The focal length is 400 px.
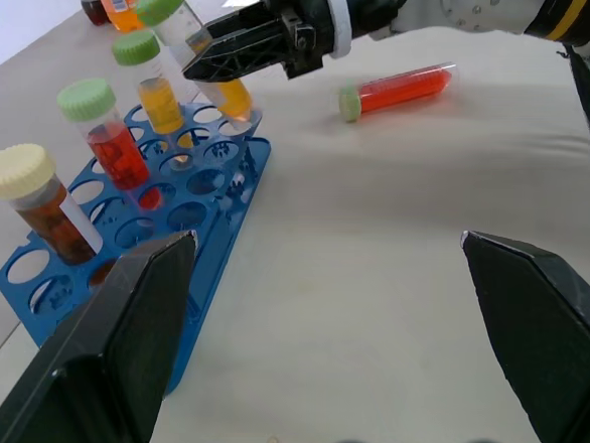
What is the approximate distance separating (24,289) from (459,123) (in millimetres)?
368

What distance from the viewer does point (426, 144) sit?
0.354 meters

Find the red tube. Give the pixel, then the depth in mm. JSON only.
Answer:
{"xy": [399, 88], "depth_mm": 380}

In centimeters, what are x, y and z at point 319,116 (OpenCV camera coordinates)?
(2.5, -10.9, 41.2)

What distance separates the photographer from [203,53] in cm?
26.8

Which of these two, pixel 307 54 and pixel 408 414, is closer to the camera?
pixel 408 414

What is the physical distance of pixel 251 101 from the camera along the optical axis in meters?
0.321

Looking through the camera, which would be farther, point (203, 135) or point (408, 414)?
point (203, 135)

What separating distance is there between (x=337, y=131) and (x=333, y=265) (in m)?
0.160

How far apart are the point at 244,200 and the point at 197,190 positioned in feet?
0.141

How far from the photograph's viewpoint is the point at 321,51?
0.277m

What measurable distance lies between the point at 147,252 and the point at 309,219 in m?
0.244

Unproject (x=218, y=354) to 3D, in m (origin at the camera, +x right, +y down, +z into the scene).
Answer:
(-0.049, 0.085, 0.253)

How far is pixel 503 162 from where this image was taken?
32.4 centimetres

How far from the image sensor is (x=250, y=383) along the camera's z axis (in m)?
0.237

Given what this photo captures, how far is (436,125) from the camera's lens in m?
0.370

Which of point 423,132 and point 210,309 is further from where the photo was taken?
point 423,132

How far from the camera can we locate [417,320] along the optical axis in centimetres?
24.4
